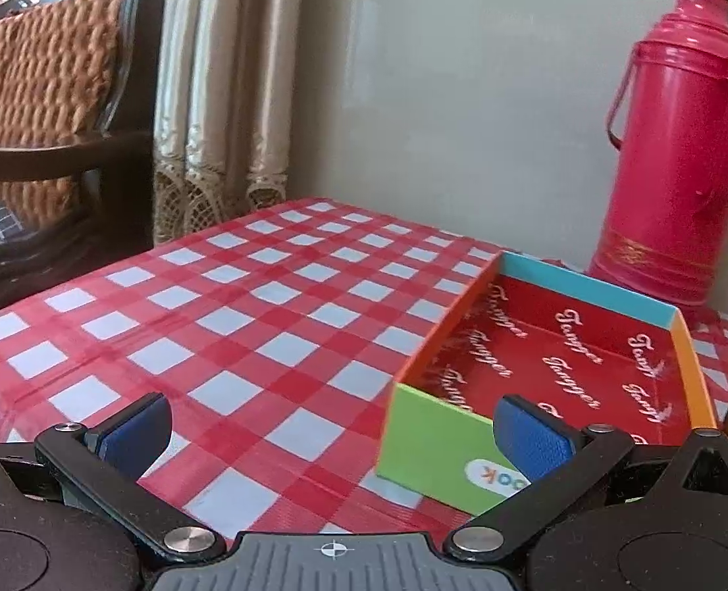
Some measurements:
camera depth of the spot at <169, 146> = 64.8 centimetres.
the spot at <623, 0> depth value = 47.5 centimetres.
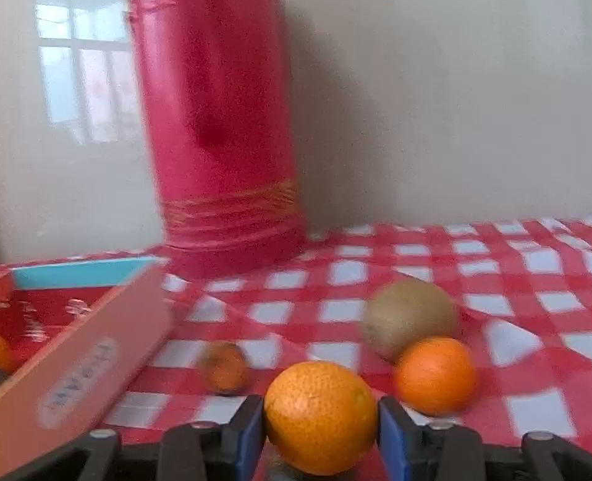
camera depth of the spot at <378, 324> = 24.6 centimetres.
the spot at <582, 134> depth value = 45.4 centimetres.
